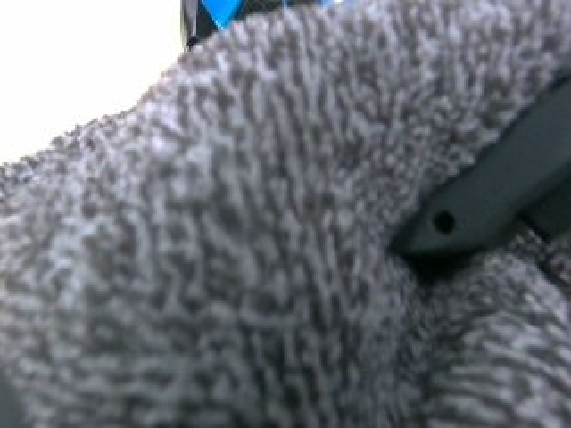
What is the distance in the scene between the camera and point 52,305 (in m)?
0.028

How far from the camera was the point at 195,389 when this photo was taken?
0.091 feet

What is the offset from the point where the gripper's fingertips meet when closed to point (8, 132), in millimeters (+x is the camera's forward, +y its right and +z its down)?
(16, -100, -36)

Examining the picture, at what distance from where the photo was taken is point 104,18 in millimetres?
163

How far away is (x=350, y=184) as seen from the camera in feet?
0.115

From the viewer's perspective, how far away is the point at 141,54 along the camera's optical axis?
0.500 ft

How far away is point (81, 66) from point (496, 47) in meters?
0.154

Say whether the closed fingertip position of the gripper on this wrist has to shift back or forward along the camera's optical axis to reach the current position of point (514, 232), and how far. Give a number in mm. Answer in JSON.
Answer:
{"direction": "back", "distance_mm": 56}

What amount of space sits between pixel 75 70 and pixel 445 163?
0.149 meters

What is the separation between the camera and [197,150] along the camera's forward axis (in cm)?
3.1

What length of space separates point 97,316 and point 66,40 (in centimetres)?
17.0

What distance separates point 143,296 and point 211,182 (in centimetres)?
1.0

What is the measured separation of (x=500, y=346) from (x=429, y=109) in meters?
0.026

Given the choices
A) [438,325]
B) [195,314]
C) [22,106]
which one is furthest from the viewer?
[22,106]

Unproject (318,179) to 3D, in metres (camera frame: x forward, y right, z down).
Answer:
(0.033, 0.003, -0.003)

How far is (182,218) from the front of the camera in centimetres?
3.0

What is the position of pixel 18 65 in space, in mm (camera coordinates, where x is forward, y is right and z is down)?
(147, -106, -59)

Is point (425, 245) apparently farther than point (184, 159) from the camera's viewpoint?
Yes

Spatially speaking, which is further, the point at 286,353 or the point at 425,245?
the point at 425,245

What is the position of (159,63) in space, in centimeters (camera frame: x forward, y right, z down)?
(15.0, -5.0, -6.0)

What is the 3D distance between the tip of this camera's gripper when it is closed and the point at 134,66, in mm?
97

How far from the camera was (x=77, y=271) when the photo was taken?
0.028m

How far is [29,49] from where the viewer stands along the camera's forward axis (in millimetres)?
152

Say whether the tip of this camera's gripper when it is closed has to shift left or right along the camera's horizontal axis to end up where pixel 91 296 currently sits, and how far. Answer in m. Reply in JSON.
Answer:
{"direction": "left", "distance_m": 0.016}

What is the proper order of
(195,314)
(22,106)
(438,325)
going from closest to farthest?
(195,314) < (438,325) < (22,106)

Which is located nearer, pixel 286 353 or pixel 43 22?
pixel 286 353

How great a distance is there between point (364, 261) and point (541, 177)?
1.02 inches
